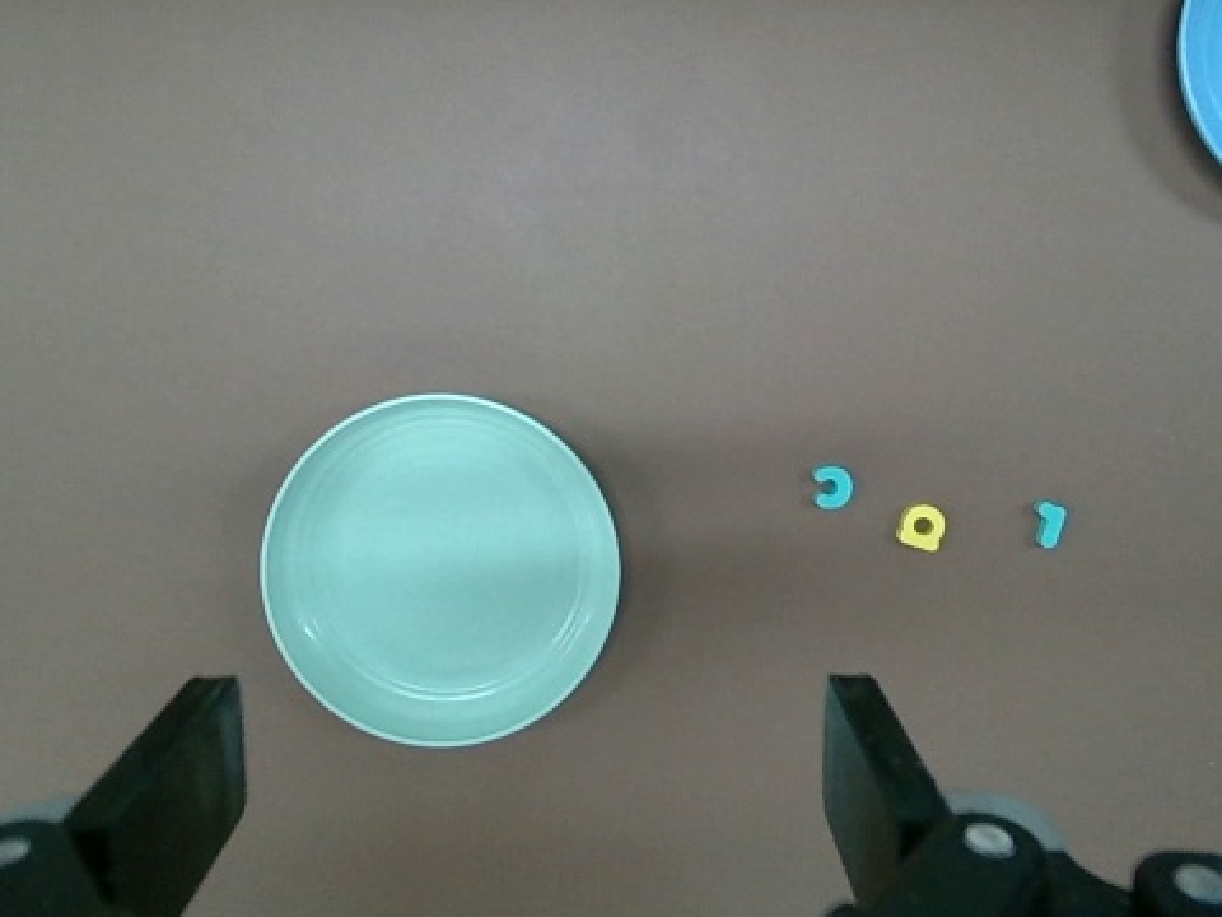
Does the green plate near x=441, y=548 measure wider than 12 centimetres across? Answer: Yes
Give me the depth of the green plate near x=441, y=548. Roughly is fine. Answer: The green plate near x=441, y=548 is at a depth of 0.56 metres.
